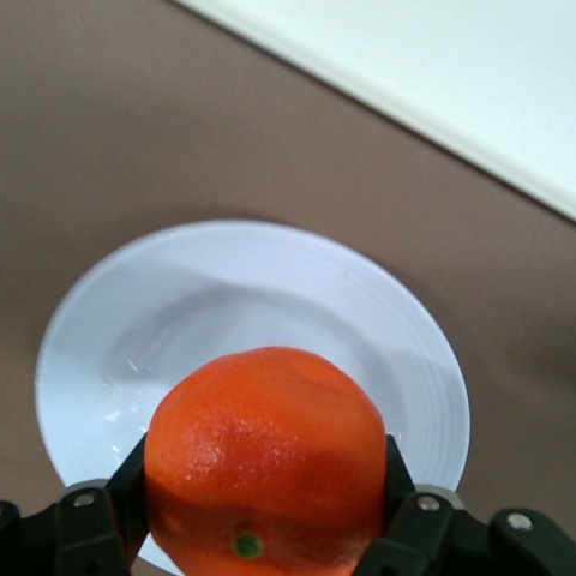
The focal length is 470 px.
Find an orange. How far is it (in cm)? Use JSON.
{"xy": [264, 456], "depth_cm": 11.7}
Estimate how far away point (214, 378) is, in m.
0.133
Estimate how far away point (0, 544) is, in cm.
9.9
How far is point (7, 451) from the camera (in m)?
0.290
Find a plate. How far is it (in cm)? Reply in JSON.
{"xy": [195, 293], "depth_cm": 22.8}
